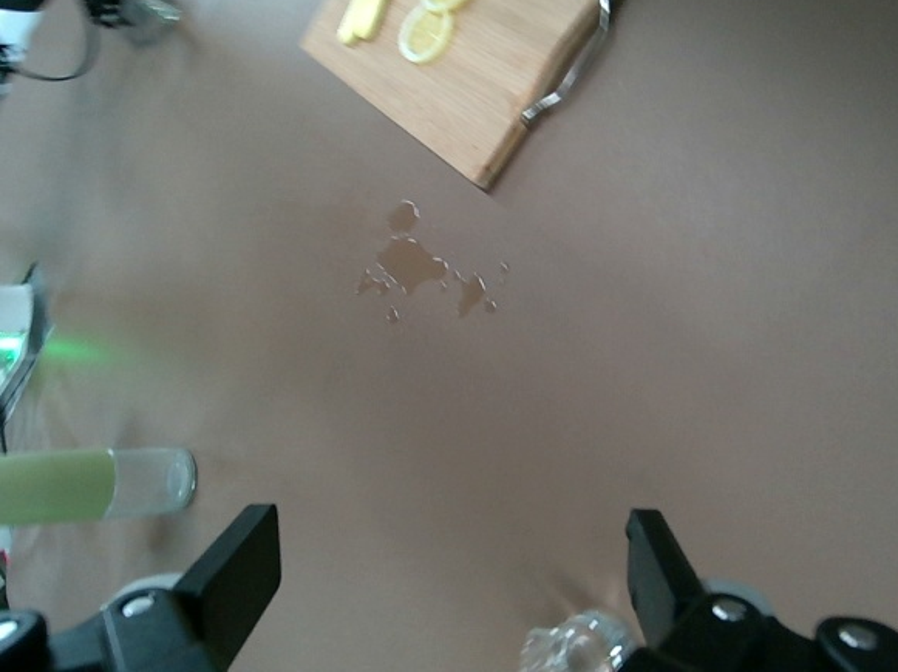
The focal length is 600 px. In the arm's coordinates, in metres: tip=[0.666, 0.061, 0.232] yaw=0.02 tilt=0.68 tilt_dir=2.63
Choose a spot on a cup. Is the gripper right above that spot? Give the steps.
Cup: pixel (580, 649)
Going straight down, the gripper lands at: (706, 468)
Gap right in the picture ≈ -0.087 m
Gap up in the picture ≈ -0.114 m
Picture right, in the arm's axes = (cos(yaw), sin(yaw)) = (cos(0.02), sin(0.02)) = (1.000, 0.020)
Picture up, in the arm's axes = (-sin(yaw), cos(yaw)) = (-0.020, 1.000)
Move = gap right * picture right + gap up * picture up = -0.087 * (1.000, 0.020) + (-0.114) * (-0.020, 1.000) = (-0.085, -0.116) m
New position = tip + move = (0.666, 0.061) + (-0.085, -0.116) = (0.581, -0.055) m
Distance to move = sqrt((-0.085)^2 + (-0.116)^2) = 0.144 m
Lined up (within 0.02 m)? 0.144 >= 0.02, so no
